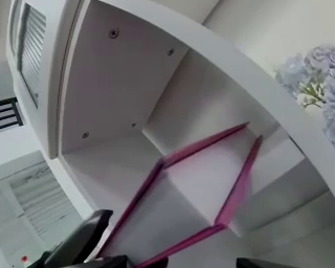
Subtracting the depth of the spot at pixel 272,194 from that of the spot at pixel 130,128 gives 11.8 cm.
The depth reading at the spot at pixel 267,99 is 7.6 cm.
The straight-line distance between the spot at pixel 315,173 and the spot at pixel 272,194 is 9.6 cm.
